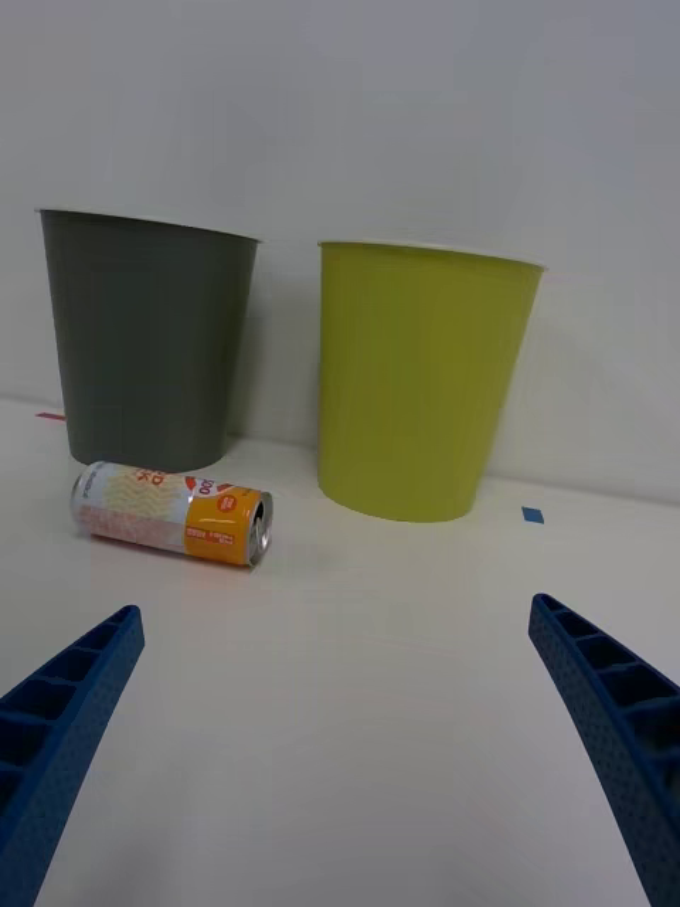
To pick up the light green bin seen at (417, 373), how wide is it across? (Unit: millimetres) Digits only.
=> 166
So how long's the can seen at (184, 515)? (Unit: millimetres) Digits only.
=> 140
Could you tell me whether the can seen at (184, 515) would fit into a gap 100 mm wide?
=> Yes
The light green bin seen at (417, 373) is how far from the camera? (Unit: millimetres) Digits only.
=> 452
